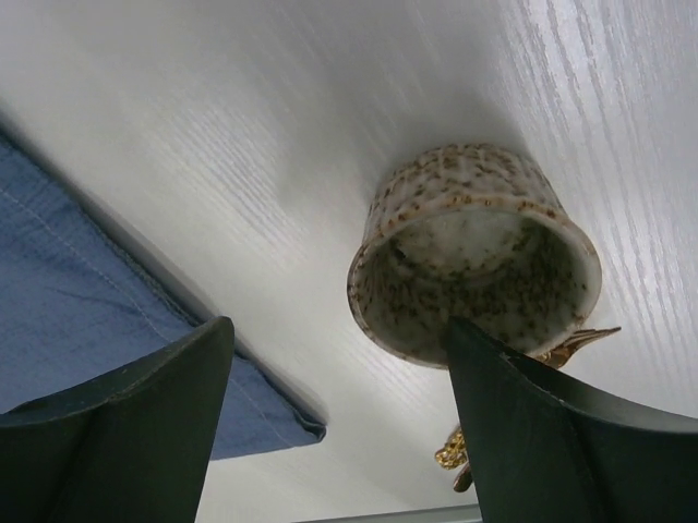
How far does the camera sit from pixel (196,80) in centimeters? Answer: about 12.8 cm
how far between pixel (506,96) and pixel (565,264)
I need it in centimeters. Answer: about 5.3 cm
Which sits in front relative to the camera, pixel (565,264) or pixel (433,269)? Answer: pixel (565,264)
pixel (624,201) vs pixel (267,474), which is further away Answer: pixel (267,474)
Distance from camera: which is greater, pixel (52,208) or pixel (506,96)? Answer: pixel (52,208)
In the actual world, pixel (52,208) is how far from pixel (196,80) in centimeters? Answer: about 8.4 cm
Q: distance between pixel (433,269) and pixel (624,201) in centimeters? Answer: about 6.8 cm
